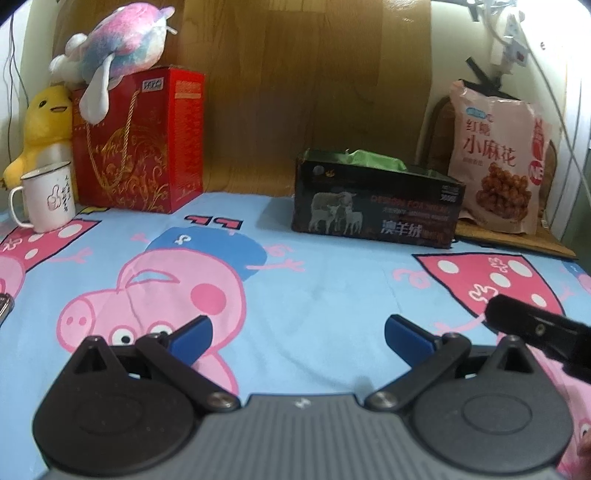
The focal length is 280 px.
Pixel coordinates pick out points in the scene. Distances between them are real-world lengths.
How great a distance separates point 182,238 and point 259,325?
146 millimetres

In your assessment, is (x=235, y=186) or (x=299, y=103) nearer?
(x=299, y=103)

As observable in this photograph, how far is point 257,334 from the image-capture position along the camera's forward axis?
169 millimetres

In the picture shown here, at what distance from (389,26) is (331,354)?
1.457ft

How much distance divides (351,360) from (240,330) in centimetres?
7.3

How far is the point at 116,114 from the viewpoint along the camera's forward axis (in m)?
0.266

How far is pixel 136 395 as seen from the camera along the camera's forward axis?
5.3 centimetres

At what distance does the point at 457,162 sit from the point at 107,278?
0.475m

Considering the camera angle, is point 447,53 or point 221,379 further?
point 447,53

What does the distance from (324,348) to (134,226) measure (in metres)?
0.261

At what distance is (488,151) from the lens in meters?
0.329

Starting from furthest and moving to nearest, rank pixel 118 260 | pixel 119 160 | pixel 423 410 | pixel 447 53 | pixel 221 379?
1. pixel 447 53
2. pixel 119 160
3. pixel 118 260
4. pixel 221 379
5. pixel 423 410

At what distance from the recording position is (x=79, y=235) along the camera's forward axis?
253mm

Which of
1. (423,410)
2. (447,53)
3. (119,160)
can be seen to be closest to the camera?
(423,410)

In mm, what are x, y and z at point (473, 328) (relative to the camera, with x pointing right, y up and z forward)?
(136, -60, 182)

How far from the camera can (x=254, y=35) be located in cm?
31.2

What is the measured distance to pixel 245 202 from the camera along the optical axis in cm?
37.7

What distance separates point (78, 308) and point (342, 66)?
0.434 meters

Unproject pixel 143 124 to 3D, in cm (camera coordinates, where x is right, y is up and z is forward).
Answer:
(-19.8, 16.0, 27.2)

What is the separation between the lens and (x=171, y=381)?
0.065m

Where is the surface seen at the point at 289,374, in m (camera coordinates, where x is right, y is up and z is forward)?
(-0.008, -0.069, 0.145)

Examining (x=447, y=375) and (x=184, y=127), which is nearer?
(x=447, y=375)

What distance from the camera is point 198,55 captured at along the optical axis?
0.328m
